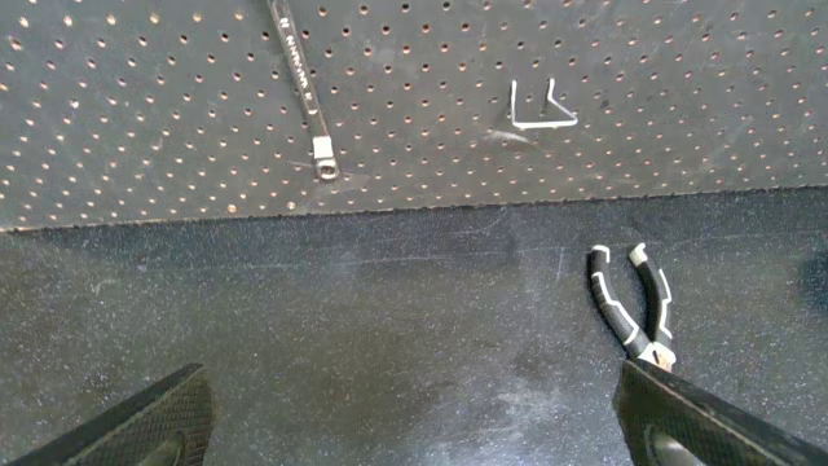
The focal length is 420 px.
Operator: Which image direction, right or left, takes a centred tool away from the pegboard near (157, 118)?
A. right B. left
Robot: A
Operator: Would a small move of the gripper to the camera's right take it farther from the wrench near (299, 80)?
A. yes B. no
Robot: A
